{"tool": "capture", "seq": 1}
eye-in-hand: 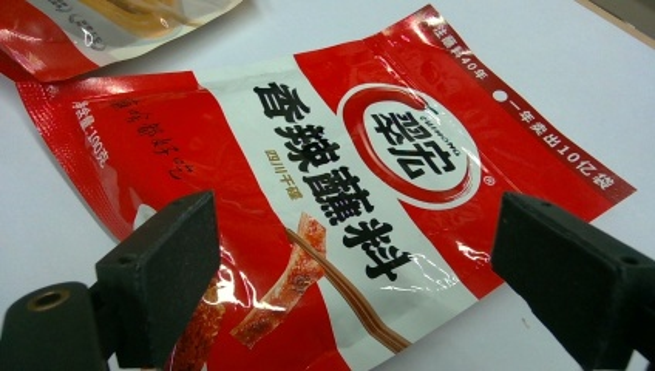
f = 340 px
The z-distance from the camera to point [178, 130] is 13 centimetres.
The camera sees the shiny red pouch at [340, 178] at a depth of 15 centimetres.
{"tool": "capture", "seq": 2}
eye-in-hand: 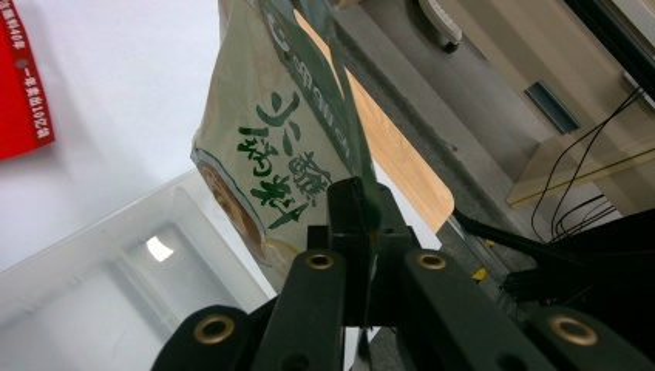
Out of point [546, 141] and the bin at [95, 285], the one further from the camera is point [546, 141].
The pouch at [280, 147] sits 13 centimetres from the camera.
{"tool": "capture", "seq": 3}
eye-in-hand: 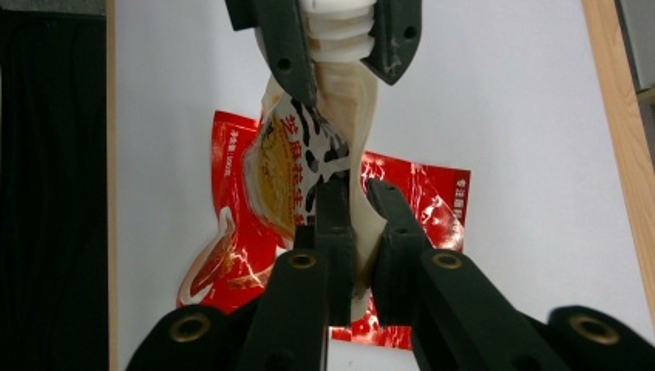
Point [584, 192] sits 35 centimetres from the camera.
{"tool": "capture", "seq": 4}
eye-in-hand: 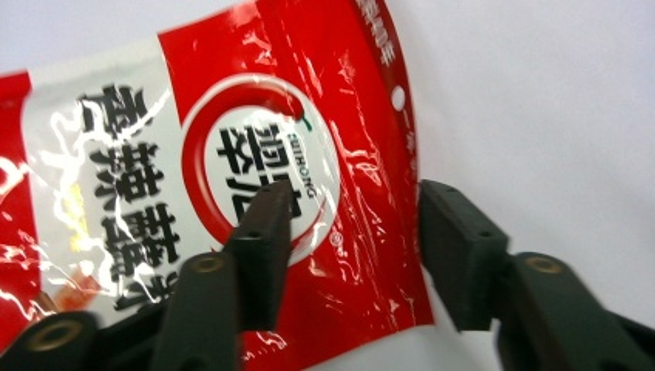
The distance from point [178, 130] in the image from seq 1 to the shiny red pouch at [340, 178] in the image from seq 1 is 7 centimetres.
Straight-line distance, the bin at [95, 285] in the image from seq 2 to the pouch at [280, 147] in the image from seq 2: 20 centimetres.
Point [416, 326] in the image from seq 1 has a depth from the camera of 12 centimetres.
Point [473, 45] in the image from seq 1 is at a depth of 24 centimetres.
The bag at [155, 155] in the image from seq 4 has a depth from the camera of 14 centimetres.
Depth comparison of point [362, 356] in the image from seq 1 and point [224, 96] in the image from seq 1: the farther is point [224, 96] in the image from seq 1.
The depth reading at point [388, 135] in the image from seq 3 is 31 centimetres.
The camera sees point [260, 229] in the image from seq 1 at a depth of 12 centimetres.
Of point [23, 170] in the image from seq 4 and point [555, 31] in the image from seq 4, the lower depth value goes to point [23, 170] in the image from seq 4.
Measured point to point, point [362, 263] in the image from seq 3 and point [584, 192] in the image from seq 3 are 38 centimetres apart.
